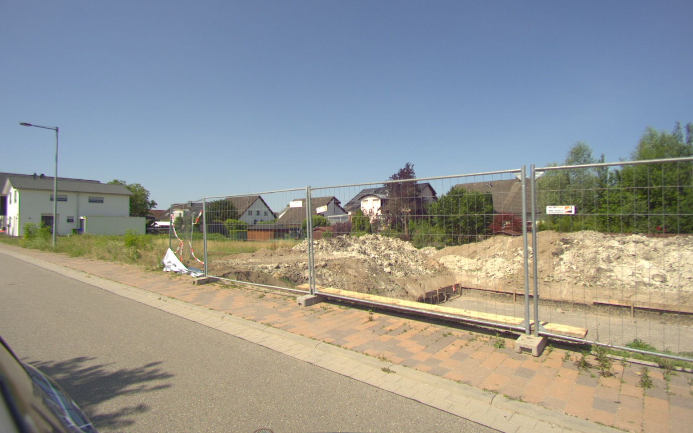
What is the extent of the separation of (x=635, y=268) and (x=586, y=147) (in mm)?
14355

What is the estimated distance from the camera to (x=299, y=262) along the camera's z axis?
1501 cm

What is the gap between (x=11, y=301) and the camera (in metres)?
7.00

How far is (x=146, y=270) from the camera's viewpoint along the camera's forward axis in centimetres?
1088

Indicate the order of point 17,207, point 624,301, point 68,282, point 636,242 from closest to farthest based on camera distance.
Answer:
point 68,282
point 624,301
point 636,242
point 17,207

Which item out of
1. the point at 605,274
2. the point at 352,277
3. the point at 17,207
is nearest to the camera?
the point at 352,277

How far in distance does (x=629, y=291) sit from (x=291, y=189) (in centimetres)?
1916

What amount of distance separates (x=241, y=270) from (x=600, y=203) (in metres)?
28.9

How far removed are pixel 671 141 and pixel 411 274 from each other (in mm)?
23725

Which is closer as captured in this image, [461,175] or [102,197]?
[461,175]

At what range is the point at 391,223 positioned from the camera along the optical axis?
140 feet

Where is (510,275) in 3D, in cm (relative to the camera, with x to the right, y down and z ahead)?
(1044, 363, 2225)

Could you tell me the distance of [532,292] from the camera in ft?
64.8

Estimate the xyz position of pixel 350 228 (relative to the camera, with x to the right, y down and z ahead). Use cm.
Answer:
(109, 152, 4359)

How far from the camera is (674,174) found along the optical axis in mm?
25335

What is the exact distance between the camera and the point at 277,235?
2006 inches

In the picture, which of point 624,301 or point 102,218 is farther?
point 102,218

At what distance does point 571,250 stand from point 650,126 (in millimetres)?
19398

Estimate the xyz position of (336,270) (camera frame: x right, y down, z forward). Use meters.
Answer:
(-0.17, 2.21, 14.74)

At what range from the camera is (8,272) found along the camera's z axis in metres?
11.1

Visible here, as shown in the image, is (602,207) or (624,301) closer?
(624,301)

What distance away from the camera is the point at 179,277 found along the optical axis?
9.49 metres

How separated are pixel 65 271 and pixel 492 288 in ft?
66.6
